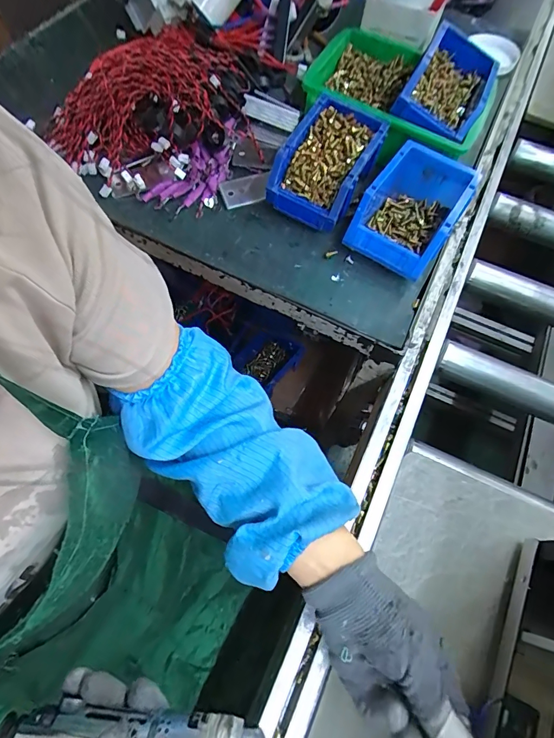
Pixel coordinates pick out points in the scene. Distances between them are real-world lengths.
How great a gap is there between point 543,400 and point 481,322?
0.388 meters

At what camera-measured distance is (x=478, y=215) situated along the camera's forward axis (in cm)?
60.4

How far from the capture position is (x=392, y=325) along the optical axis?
18.99 inches

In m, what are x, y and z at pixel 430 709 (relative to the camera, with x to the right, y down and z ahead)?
(0.101, 0.224, 0.259)

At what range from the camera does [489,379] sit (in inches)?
20.20

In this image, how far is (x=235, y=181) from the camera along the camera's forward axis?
54.7 cm

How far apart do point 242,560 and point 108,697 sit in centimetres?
11.5

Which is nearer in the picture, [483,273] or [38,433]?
[38,433]

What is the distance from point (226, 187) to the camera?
540 millimetres

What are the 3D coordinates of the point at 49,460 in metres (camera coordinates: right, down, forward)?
(-0.134, 0.054, 0.232)

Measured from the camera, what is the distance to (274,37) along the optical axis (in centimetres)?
60.4

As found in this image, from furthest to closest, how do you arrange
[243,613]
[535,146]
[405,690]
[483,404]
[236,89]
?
[483,404] > [535,146] > [236,89] > [243,613] > [405,690]

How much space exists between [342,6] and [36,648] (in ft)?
3.106

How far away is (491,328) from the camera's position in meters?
0.849

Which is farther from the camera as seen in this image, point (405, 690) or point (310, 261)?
point (310, 261)

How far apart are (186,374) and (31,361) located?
0.376 feet

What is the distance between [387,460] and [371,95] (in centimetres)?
54.0

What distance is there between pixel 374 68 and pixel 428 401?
2.822 ft

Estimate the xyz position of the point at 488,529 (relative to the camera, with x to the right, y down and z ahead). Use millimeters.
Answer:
(219, 167, 410)

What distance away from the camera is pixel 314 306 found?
0.483 meters

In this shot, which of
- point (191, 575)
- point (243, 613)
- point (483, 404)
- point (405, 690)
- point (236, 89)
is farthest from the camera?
point (483, 404)

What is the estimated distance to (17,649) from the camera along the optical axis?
324 mm

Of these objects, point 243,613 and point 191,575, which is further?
point 243,613
